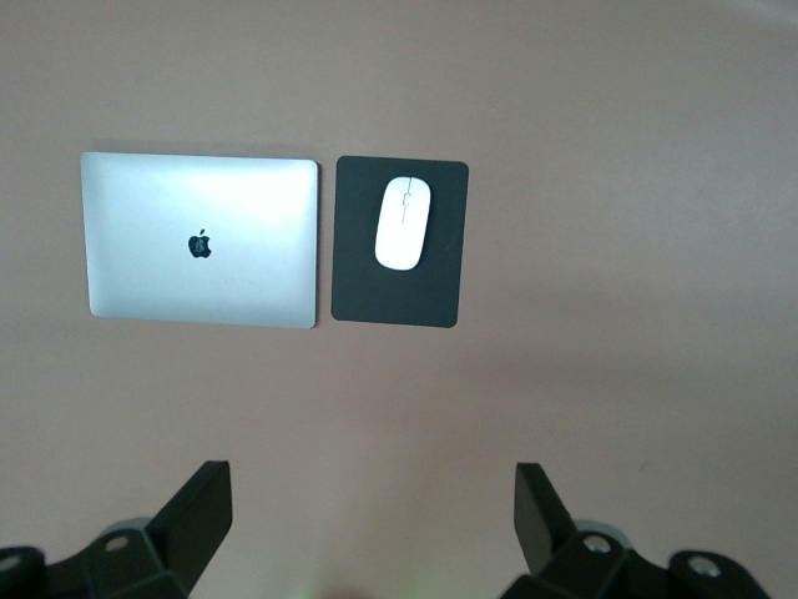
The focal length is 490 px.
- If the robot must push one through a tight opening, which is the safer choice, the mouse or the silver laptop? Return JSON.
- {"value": "the mouse"}
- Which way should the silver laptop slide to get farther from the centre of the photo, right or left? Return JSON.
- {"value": "left"}
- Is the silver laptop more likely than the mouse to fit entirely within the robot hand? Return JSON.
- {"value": "no"}
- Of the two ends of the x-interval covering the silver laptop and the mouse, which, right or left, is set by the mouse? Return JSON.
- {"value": "right"}
